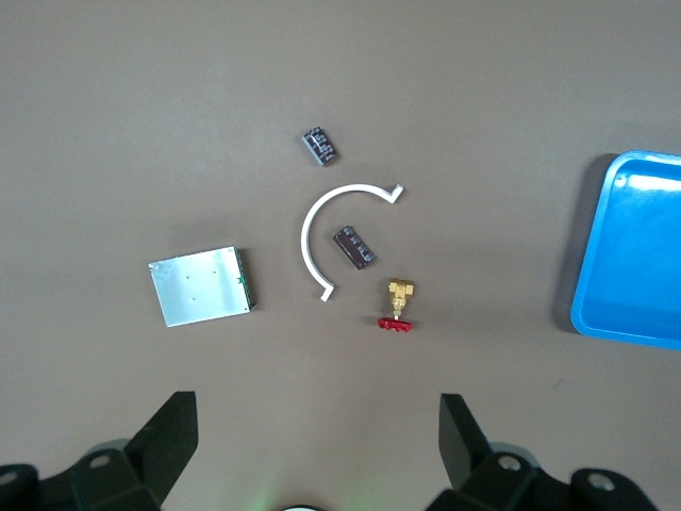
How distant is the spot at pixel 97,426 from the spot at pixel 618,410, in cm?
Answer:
84.3 cm.
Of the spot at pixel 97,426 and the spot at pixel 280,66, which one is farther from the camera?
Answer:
The spot at pixel 97,426.
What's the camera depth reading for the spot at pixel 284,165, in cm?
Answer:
59.6 cm.
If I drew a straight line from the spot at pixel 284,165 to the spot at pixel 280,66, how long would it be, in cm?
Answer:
13.5 cm.
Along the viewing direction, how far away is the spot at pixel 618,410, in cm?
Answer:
63.9 cm.
